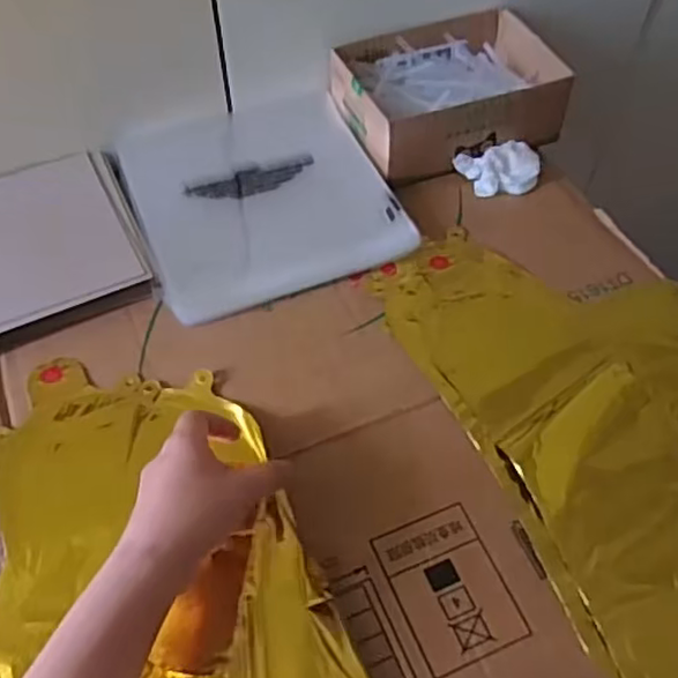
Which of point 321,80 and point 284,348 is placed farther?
point 321,80

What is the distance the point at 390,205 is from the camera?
629 mm

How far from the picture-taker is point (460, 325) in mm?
573

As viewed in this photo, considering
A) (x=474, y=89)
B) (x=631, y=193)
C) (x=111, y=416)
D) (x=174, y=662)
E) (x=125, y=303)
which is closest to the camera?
(x=174, y=662)

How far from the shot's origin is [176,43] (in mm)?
666

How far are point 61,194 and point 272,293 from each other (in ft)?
0.684

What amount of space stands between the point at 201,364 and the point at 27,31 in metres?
0.317

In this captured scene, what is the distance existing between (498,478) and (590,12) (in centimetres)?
59.1

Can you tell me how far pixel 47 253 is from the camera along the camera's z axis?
2.002 ft

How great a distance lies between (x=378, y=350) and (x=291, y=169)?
20.2cm

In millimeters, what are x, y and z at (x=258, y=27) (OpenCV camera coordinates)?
(-73, -281, 684)

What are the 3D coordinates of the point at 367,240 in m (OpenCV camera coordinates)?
(0.023, -0.079, 0.610)

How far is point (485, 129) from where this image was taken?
0.660 m

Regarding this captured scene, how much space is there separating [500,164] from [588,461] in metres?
0.289

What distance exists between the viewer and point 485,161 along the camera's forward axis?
66.5cm

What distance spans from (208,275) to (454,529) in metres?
0.271

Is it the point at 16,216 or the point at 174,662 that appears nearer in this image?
the point at 174,662

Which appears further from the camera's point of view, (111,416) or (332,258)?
(332,258)

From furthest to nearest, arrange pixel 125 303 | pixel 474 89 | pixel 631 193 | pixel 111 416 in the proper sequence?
pixel 631 193, pixel 474 89, pixel 125 303, pixel 111 416

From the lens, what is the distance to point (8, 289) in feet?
1.934

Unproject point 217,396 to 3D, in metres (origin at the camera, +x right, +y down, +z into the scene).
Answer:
(-0.084, 0.040, 0.522)

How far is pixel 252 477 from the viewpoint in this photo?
0.432m

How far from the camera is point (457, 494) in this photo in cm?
48.9
